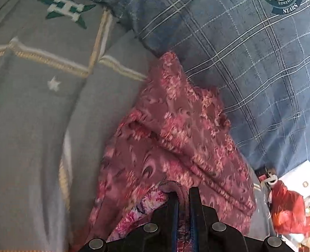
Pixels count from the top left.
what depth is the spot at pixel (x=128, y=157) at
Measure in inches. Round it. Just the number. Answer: 9
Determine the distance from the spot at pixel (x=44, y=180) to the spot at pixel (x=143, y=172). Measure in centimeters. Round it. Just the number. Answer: 13
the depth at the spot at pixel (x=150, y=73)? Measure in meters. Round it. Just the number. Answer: 0.32
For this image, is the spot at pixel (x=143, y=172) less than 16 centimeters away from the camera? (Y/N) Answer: N
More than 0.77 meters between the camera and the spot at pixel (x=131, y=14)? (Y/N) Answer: N
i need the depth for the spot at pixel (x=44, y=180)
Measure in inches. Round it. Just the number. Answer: 6
